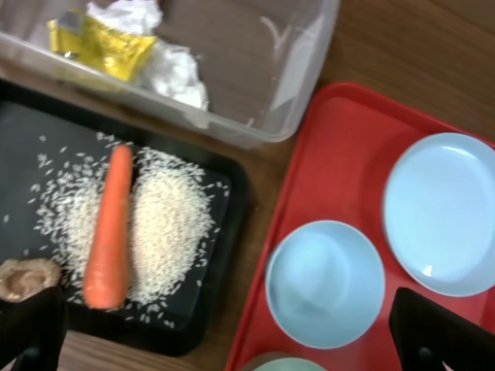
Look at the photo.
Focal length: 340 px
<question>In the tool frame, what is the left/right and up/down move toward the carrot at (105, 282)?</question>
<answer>Left by 10.7 cm, down by 12.8 cm.</answer>
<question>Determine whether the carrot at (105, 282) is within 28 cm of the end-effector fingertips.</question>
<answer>Yes.</answer>
